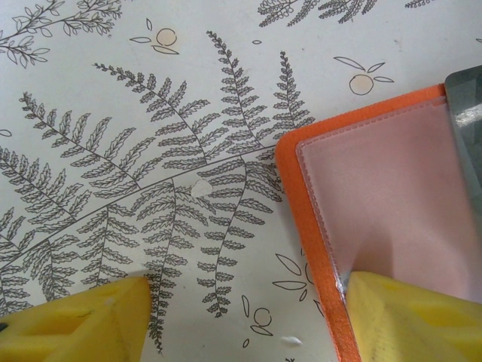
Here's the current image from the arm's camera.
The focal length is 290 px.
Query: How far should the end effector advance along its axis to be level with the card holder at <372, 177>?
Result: 19 mm
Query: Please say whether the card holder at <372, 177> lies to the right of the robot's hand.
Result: yes
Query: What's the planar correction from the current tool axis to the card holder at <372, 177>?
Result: right 41 mm; up 30 mm
